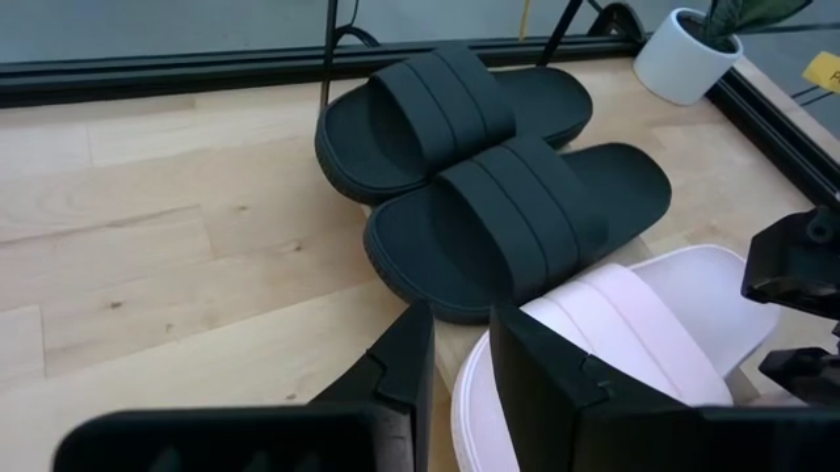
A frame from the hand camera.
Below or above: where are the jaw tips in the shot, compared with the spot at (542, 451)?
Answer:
above
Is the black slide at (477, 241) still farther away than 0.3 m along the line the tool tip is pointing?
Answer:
nope
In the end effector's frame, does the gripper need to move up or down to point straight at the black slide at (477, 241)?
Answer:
down
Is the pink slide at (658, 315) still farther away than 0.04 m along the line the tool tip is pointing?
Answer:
yep
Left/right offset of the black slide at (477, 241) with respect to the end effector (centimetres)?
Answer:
right: 2.0 cm
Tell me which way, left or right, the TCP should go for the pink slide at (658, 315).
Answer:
right
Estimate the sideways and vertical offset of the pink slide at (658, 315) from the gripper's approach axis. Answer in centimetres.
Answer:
right: 10.8 cm, down: 5.3 cm
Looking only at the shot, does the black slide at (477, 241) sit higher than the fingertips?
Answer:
yep
